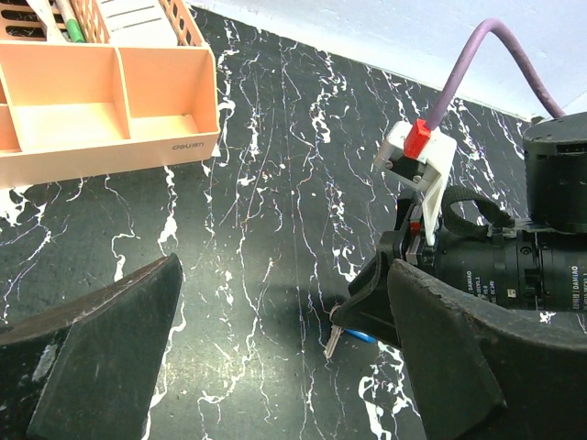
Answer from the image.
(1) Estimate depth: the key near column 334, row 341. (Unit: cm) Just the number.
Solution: 33.9
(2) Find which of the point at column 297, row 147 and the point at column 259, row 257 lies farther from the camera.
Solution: point at column 297, row 147
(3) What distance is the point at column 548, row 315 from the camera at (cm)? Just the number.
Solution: 47.6
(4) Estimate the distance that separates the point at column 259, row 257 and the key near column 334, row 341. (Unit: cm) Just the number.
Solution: 10.7
